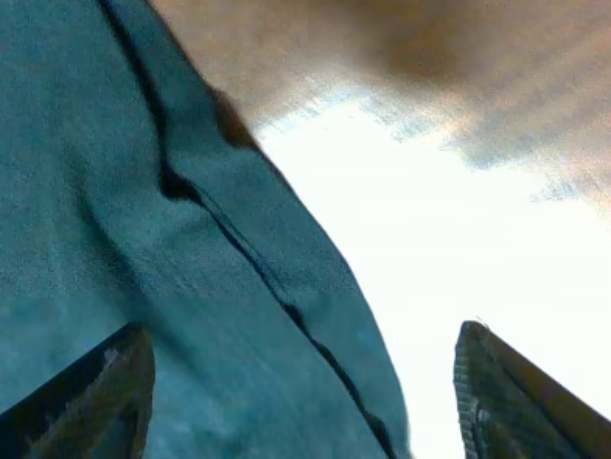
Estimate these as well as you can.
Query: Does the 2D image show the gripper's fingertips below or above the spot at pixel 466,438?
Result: above
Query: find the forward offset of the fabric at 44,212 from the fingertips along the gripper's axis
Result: 6.0 cm
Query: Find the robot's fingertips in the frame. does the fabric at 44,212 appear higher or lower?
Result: higher
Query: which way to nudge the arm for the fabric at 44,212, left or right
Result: left
